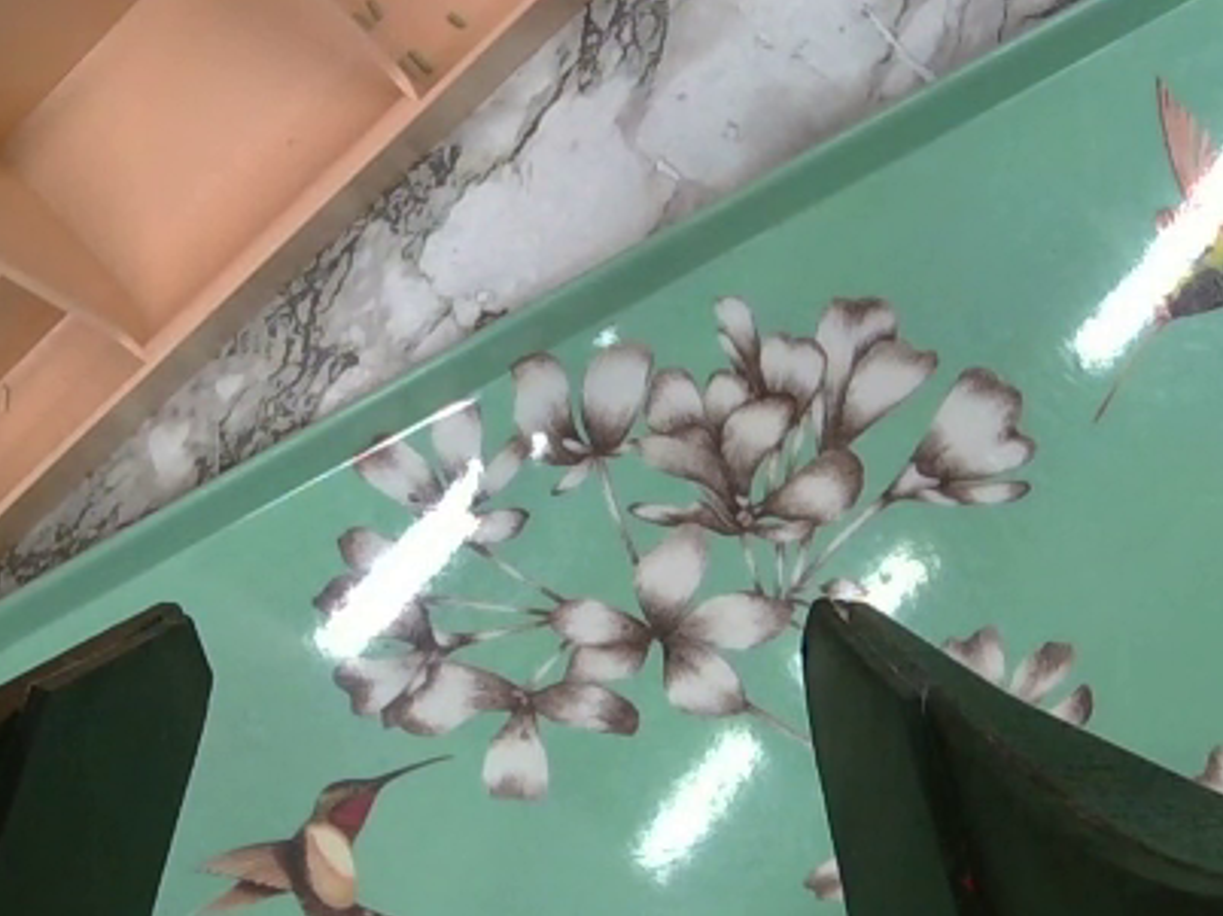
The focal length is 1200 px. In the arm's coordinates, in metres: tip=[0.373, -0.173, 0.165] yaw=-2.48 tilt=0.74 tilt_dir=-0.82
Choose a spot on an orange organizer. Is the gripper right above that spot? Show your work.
Orange organizer: at (184, 71)
Spot straight below the gripper: (573, 476)
Offset right in the image ≈ -0.082 m
Offset up in the image ≈ 0.092 m
Image right, in the arm's axes = (cos(yaw), sin(yaw)) = (cos(-2.48), sin(-2.48)) = (-0.789, -0.614)
Image up, in the arm's axes = (-sin(yaw), cos(yaw)) = (0.614, -0.789)
Move = offset right × image right + offset up × image up = -0.082 × (-0.789, -0.614) + 0.092 × (0.614, -0.789) = (0.121, -0.022) m
Goal = tip + move = (0.373, -0.173) + (0.121, -0.022) = (0.494, -0.195) m
Distance to move = √(0.121² + (-0.022)²) = 0.123 m
Lined up (within 0.02 m)? 0.123 ≥ 0.02, so no
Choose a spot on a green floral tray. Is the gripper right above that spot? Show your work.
Green floral tray: at (1096, 527)
Spot straight below the gripper: (573, 476)
Offset right in the image ≈ 0.125 m
Offset up in the image ≈ -0.011 m
Image right, in the arm's axes = (cos(yaw), sin(yaw)) = (cos(-2.48), sin(-2.48)) = (-0.789, -0.614)
Image up, in the arm's axes = (-sin(yaw), cos(yaw)) = (0.614, -0.789)
Move = offset right × image right + offset up × image up = 0.125 × (-0.789, -0.614) + (-0.011) × (0.614, -0.789) = (-0.105, -0.068) m
Goal = tip + move = (0.373, -0.173) + (-0.105, -0.068) = (0.268, -0.241) m
Distance to move = √((-0.105)² + (-0.068)²) = 0.125 m
Lined up (within 0.02 m)? 0.125 ≥ 0.02, so no
